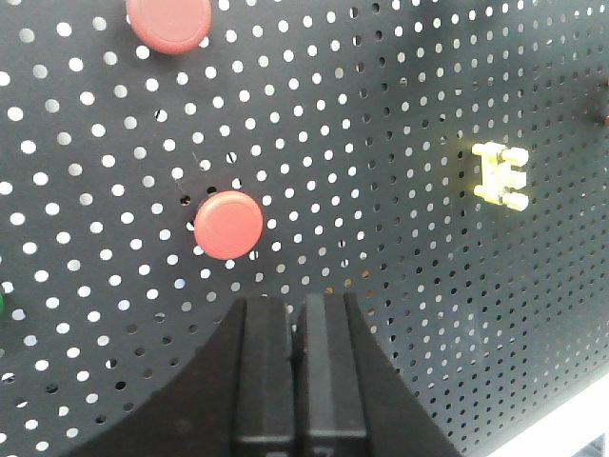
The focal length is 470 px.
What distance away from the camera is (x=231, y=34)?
0.246 meters

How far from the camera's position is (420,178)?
0.335m

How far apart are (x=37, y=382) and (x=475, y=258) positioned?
0.318 m

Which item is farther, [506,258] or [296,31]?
[506,258]

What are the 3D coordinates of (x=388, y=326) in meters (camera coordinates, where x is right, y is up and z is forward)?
(0.072, -0.090, 0.359)

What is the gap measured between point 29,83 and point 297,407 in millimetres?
201

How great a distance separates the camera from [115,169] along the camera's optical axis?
0.784 ft

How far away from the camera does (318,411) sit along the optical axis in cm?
7.8

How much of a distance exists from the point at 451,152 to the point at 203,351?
11.50 inches

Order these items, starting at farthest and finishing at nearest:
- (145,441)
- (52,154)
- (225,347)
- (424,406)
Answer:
(424,406) > (52,154) > (225,347) > (145,441)

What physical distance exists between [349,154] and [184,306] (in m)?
0.139

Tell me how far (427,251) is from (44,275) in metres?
0.257

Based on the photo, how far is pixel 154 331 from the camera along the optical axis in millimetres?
272

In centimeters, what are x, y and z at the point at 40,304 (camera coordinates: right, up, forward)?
(-12.9, -4.9, 24.0)

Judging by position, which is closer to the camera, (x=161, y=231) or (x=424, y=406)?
(x=161, y=231)

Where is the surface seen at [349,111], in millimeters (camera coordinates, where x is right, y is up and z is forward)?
(35, 60, 294)

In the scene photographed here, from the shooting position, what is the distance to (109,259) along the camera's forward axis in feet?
0.820

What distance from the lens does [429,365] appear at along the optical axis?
1.288 feet

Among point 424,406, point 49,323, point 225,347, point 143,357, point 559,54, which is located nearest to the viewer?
point 225,347

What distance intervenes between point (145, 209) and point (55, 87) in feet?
0.238

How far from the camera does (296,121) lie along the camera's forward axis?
27.9 cm

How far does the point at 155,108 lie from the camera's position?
0.240 meters
